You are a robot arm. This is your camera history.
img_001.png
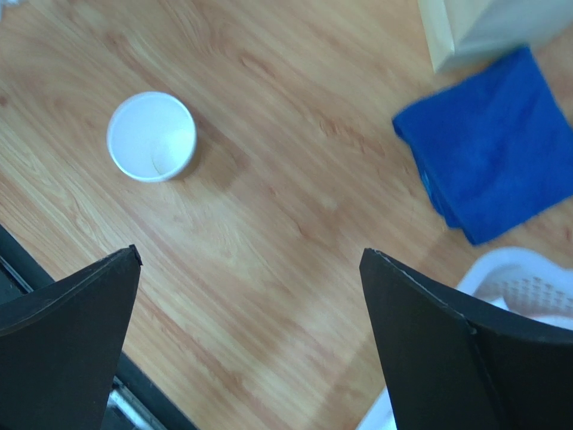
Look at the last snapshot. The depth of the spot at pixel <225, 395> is 439 mm.
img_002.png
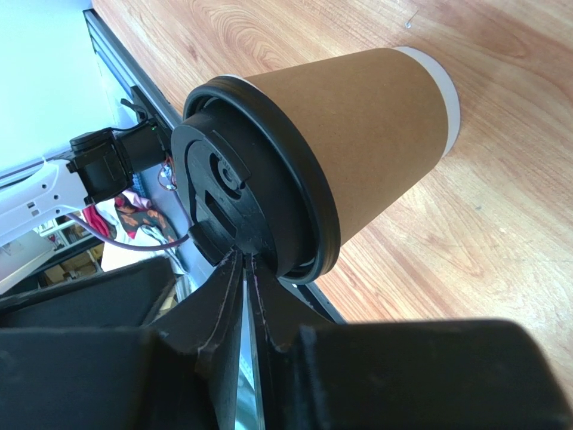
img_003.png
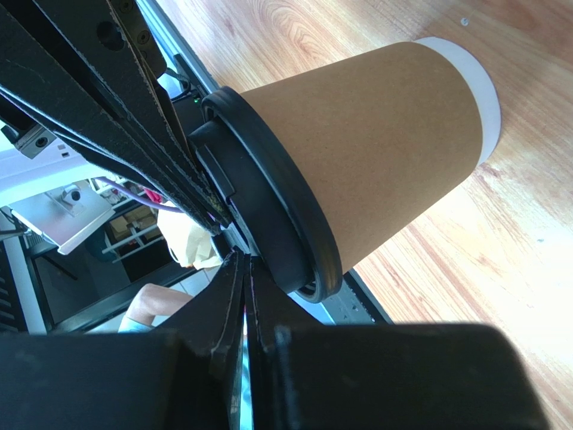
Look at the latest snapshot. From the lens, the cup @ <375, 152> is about 126 mm away.
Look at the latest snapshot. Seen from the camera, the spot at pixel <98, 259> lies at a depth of 4738 mm.
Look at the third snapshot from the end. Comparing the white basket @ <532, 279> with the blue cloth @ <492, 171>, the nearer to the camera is the white basket.
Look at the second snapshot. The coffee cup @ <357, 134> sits 132 mm from the camera.
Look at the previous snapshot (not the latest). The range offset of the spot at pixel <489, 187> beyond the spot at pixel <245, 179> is 64 mm.
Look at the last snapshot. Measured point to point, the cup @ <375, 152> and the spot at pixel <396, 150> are 9 mm apart.
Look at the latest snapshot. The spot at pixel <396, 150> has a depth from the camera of 130 mm.
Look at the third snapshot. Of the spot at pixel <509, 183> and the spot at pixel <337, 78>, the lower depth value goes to the spot at pixel <337, 78>.
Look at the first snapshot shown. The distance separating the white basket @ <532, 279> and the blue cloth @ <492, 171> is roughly 121 mm.
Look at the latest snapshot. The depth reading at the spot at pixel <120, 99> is 125 mm.
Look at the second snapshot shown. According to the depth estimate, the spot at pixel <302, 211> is 122 mm from the camera.
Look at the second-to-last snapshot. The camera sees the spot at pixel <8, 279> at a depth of 843 mm.
